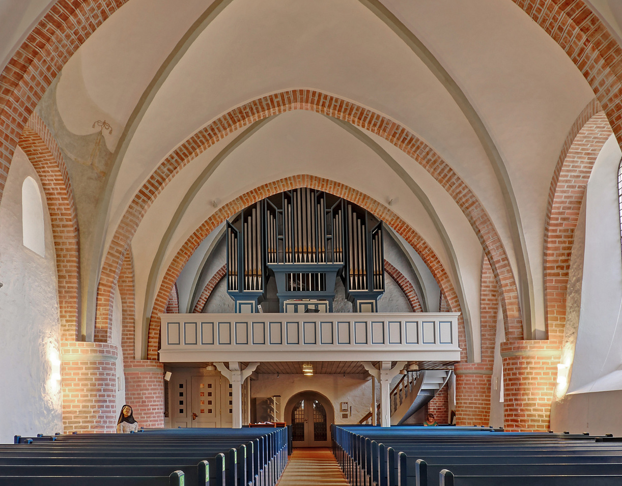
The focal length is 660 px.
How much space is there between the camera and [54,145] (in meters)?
10.4

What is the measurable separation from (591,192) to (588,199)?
0.43 ft

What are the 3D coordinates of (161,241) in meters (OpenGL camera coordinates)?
(-3.60, 0.02, -15.93)

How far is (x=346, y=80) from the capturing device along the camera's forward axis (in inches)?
461

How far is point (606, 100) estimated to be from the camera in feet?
24.4

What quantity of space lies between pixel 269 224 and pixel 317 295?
8.77 feet

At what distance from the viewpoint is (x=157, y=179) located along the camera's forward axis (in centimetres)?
1232

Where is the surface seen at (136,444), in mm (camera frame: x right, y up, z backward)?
(-1663, -1924, -6306)

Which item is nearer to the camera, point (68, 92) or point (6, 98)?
point (6, 98)

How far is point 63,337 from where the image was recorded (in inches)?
464

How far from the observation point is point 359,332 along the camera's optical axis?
1686cm

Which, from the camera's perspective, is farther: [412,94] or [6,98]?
[412,94]

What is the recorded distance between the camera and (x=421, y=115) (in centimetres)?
1170

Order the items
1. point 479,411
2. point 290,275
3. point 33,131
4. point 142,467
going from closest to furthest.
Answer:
point 142,467, point 33,131, point 479,411, point 290,275

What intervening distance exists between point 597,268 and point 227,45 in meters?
7.16

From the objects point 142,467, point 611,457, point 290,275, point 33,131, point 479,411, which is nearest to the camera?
point 142,467

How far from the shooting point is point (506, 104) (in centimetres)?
1051

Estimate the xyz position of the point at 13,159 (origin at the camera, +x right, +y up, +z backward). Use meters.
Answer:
(-4.58, 1.29, -10.24)

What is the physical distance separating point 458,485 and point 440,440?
4.69 metres

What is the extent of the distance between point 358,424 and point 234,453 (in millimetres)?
18646

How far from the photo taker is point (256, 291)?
783 inches

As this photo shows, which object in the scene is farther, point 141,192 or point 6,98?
point 141,192

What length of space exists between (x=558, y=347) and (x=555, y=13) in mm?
6524
